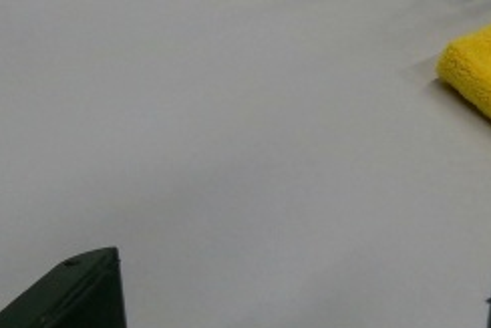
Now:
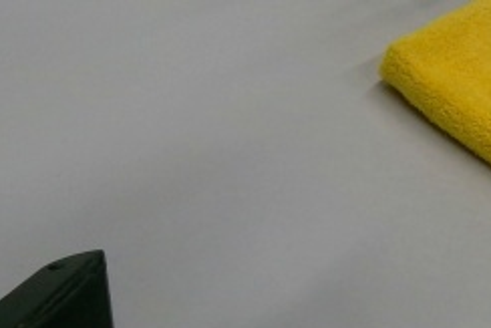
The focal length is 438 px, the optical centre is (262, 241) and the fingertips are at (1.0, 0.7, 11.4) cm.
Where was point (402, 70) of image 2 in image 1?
[461, 65]
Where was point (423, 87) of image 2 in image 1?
[480, 82]
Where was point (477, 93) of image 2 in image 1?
out of view
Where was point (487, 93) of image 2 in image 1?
out of view
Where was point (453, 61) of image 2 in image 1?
out of view
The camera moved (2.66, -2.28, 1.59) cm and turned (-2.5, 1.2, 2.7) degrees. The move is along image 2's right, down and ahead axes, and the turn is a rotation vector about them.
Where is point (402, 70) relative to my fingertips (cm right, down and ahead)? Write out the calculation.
Match in image 1: (461, 65)
Lens distortion: small
Without the rotation = (461, 65) rotated by (2.5, -1.2, -2.7) degrees = (445, 35)
Parallax in x = 445 − 402 = 43 px
Pixels from centre = 445 − 262 = 183 px
Depth = (focal length × move right − pixels from centre × move ahead) ÷ parallax = (438 × 2.66 − 183 × 1.59) ÷ 43 = (1165.08 − 290.97) ÷ 43 = 874.11 ÷ 43 = 20.3 cm
Right of the camera ≈ 6.6 cm
Down from the camera ≈ -8.1 cm
Offset = (right, down, depth) − fingertips = (6.6, -8.1, 20.3) − (1.0, 0.7, 11.4) = (5.6, -8.8, 8.9) cm
Is that point where the fingertips would close? no
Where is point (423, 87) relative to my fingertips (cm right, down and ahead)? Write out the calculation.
Match in image 1: (480, 82)
Lens distortion: small
Without the rotation = (480, 82) rotated by (2.5, -1.2, -2.7) degrees = (464, 52)
Parallax in x = 464 − 423 = 41 px
Pixels from centre = 464 − 262 = 202 px
Depth = (focal length × move right − pixels from centre × move ahead) ÷ parallax = (438 × 2.66 − 202 × 1.59) ÷ 41 = (1165.08 − 321.18) ÷ 41 = 843.9 ÷ 41 = 20.6 cm
Right of the camera = (x − centre x) × depth ÷ focal length = (423 − 262) × 20.6 ÷ 438 = 7.6 cm
Down from the camera = (y − centre y) × depth ÷ focal length = (87 − 241) × 20.6 ÷ 438 = -7.2 cm
Offset = (right, down, depth) − fingertips = (7.6, -7.2, 20.6) − (1.0, 0.7, 11.4) = (6.6, -7.9, 9.2) cm
Is that point where the fingertips would close? no
